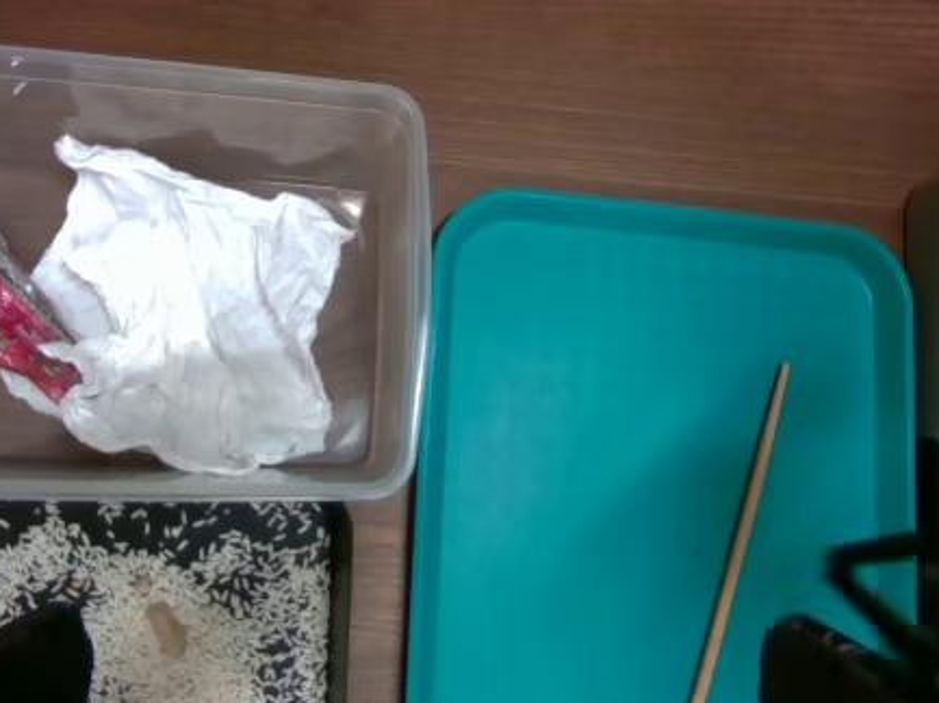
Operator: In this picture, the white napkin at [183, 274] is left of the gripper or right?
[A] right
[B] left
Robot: B
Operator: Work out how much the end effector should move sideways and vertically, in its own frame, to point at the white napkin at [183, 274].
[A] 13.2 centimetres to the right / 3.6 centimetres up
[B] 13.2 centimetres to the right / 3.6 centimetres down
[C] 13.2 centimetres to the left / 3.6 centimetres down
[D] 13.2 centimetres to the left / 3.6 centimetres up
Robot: C
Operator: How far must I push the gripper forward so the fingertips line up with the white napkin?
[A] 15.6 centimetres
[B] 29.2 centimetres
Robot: B
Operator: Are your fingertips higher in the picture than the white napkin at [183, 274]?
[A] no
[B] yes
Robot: A
